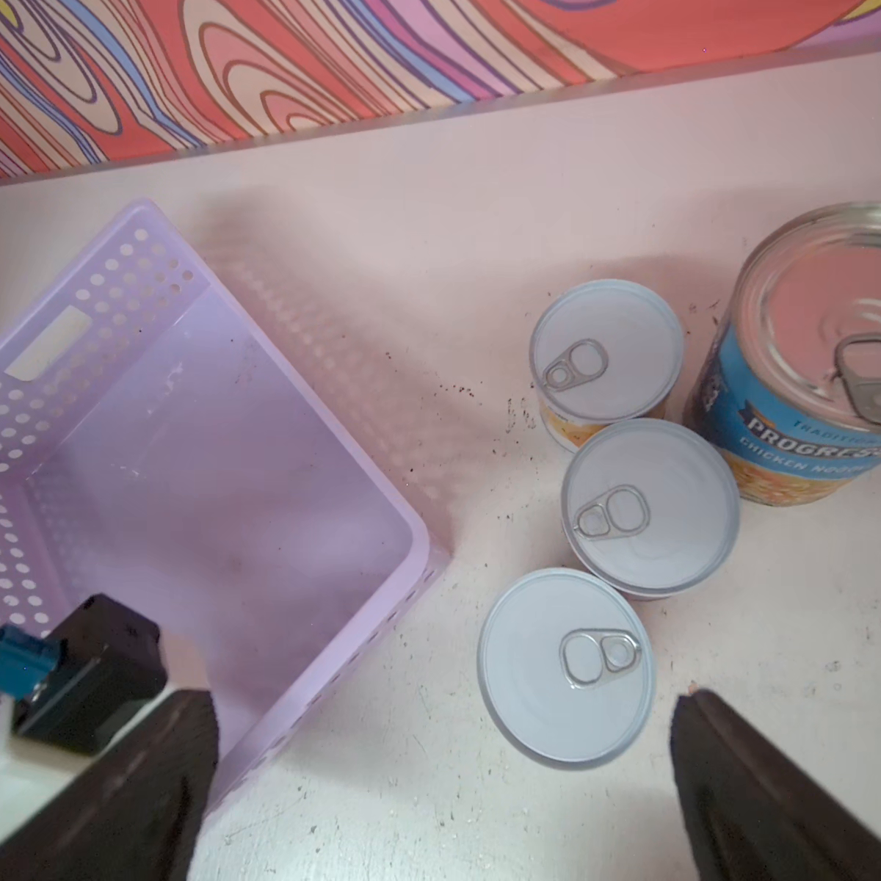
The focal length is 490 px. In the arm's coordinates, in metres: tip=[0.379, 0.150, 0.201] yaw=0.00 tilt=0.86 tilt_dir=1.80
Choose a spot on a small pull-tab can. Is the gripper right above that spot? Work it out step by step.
Small pull-tab can: pixel (575, 667)
Spot straight below the gripper: (531, 677)
Offset right in the image: about 0.019 m
Offset up in the image: about 0.004 m
Image right, in the arm's axes = (cos(yaw), sin(yaw)) = (cos(0.00), sin(0.00)) = (1.000, 0.000)
Image up, in the arm's axes = (-sin(yaw), cos(yaw)) = (0.000, 1.000)
Move = offset right * image right + offset up * image up = 0.019 * (1.000, 0.000) + 0.004 * (0.000, 1.000) = (0.019, 0.004) m
New position = tip + move = (0.379, 0.150) + (0.019, 0.004) = (0.398, 0.154) m
Distance to move = sqrt(0.019^2 + 0.004^2) = 0.019 m
Lined up (within 0.02 m)? 0.019 < 0.02, so yes
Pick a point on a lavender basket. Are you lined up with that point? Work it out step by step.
Lavender basket: pixel (198, 458)
Spot straight below the gripper: (531, 677)
Offset right in the image: about -0.253 m
Offset up in the image: about 0.133 m
Image right, in the arm's axes = (cos(yaw), sin(yaw)) = (cos(0.00), sin(0.00)) = (1.000, 0.000)
Image up, in the arm's axes = (-sin(yaw), cos(yaw)) = (0.000, 1.000)
Move = offset right * image right + offset up * image up = -0.253 * (1.000, 0.000) + 0.133 * (0.000, 1.000) = (-0.253, 0.133) m
New position = tip + move = (0.379, 0.150) + (-0.253, 0.133) = (0.126, 0.283) m
Distance to move = sqrt((-0.253)^2 + 0.133^2) = 0.286 m
Lined up (within 0.02 m)? 0.286 >= 0.02, so no
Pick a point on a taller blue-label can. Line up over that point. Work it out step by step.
Taller blue-label can: pixel (854, 358)
Spot straight below the gripper: (531, 677)
Offset right in the image: about 0.127 m
Offset up in the image: about 0.104 m
Image right, in the arm's axes = (cos(yaw), sin(yaw)) = (cos(0.00), sin(0.00)) = (1.000, 0.000)
Image up, in the arm's axes = (-sin(yaw), cos(yaw)) = (0.000, 1.000)
Move = offset right * image right + offset up * image up = 0.127 * (1.000, 0.000) + 0.104 * (0.000, 1.000) = (0.127, 0.104) m
New position = tip + move = (0.379, 0.150) + (0.127, 0.104) = (0.506, 0.254) m
Distance to move = sqrt(0.127^2 + 0.104^2) = 0.164 m
Lined up already (within 0.02 m)? 0.164 >= 0.02, so no
